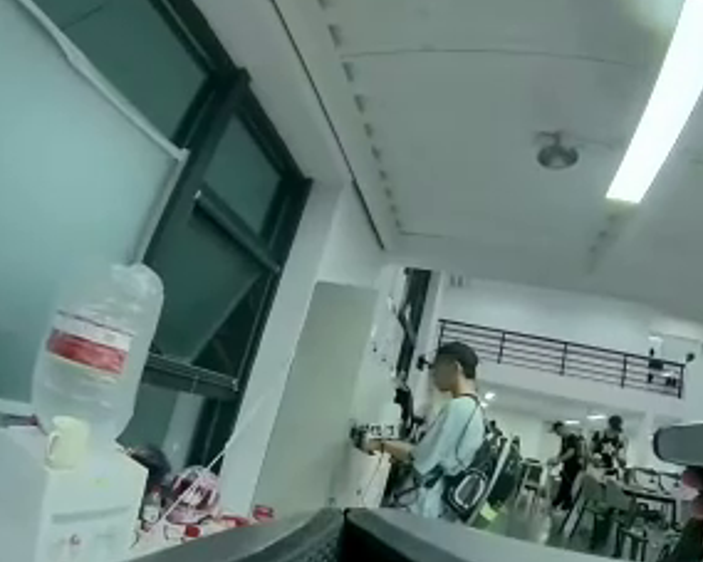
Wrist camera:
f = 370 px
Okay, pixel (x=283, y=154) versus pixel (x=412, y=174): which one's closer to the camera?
pixel (x=283, y=154)
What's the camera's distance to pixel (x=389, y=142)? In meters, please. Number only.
2.44
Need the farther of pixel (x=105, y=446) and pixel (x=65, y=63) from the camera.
pixel (x=65, y=63)
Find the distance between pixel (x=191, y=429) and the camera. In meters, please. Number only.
1.99
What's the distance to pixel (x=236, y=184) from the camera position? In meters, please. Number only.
2.08
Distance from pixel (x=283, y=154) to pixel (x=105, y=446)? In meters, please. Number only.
1.98
